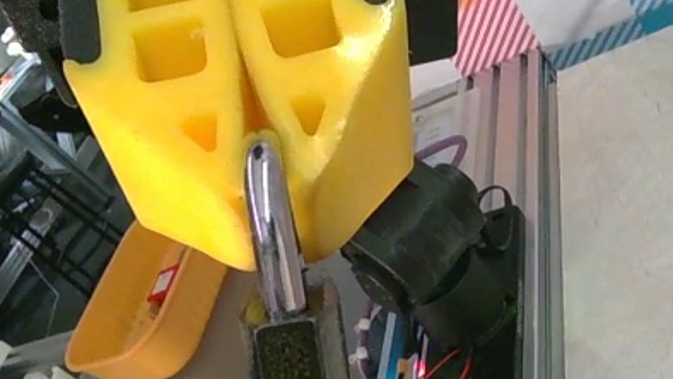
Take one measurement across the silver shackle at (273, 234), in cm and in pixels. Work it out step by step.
True span ≈ 2.1 cm
Opposite edges: (255, 141), (289, 315)
Span in the image = √((289 − 255)² + (315 − 141)²) = 177 px
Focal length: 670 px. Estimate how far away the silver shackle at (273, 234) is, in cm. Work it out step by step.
Depth = focal length × true span / span in the image = 670 × 2.1 / 177 = 7.9 cm
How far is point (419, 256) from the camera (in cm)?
38.5
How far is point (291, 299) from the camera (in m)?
0.075
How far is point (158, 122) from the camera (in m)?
0.091
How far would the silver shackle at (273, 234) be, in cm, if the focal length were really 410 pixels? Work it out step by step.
Depth = focal length × true span / span in the image = 410 × 2.1 / 177 = 4.9 cm
